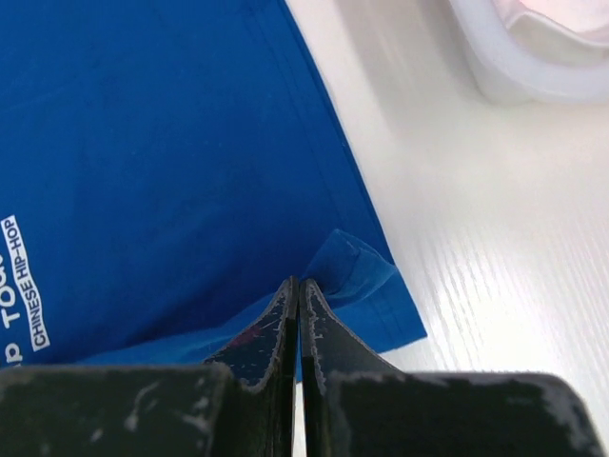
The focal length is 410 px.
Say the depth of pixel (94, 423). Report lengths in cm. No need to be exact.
3 cm

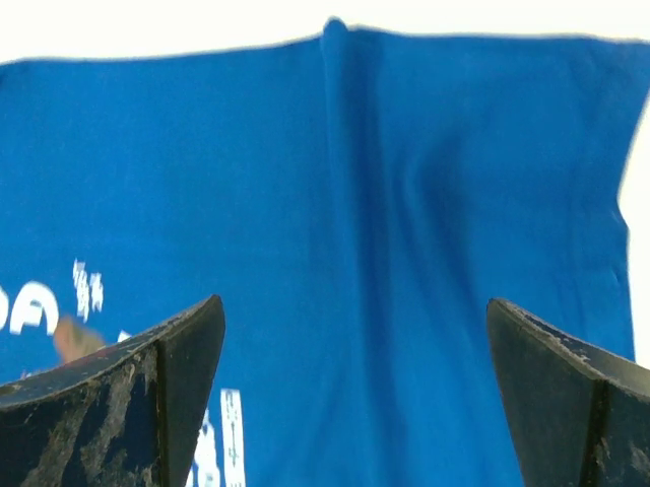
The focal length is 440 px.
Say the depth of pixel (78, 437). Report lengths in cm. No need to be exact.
8 cm

